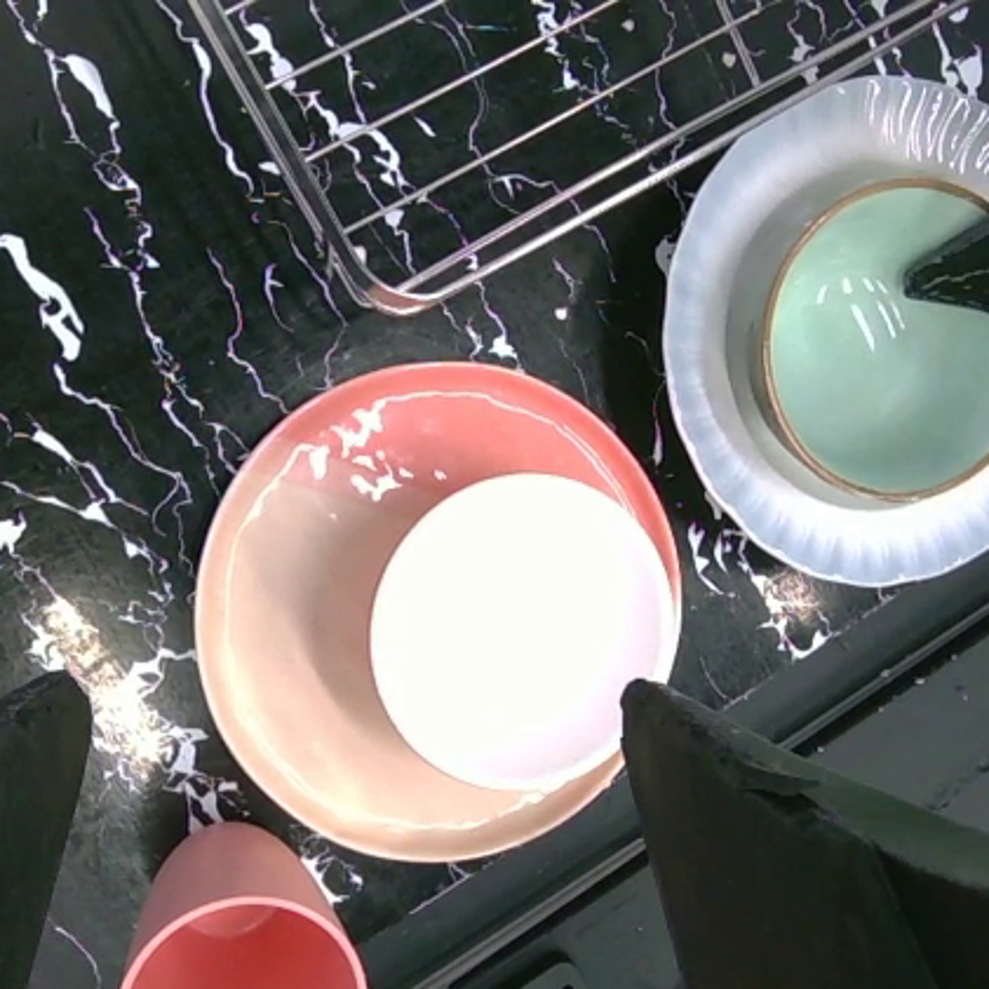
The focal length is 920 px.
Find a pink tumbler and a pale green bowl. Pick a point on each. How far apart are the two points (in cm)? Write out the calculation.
Pink tumbler: pixel (243, 987), depth ≈ 33.5 cm
Pale green bowl: pixel (896, 393), depth ≈ 39.3 cm
Difference across the image ≈ 35.8 cm
Depth difference = 39.3 - 33.5 = 5.8 cm
Straight-line distance = sqrt(difference across the image^2 + depth difference^2) = sqrt(35.8^2 + 5.8^2) = 36.3 cm
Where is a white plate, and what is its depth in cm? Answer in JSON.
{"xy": [870, 130], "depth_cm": 37.3}
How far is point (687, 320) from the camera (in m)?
0.363
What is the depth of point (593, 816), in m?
0.422
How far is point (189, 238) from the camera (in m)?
0.361
